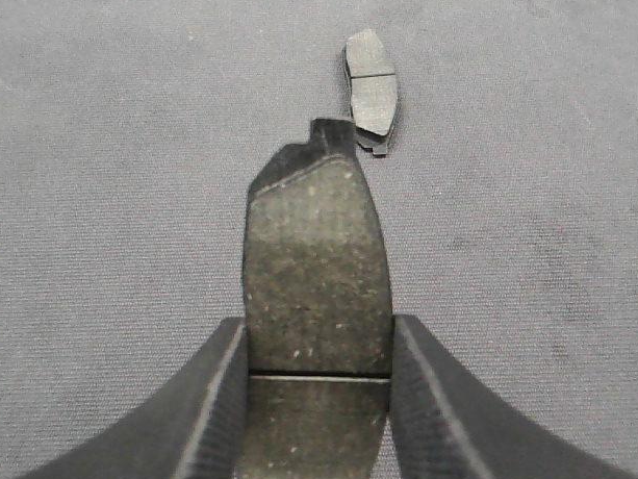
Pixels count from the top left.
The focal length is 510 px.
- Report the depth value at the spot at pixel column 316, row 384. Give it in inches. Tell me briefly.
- 4.6 in or so.
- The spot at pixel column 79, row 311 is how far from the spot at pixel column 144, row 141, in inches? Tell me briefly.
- Roughly 4.9 in.
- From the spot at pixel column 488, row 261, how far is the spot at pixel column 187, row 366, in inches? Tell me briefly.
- 10.3 in
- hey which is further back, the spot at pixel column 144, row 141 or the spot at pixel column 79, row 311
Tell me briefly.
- The spot at pixel column 144, row 141 lies farther out.
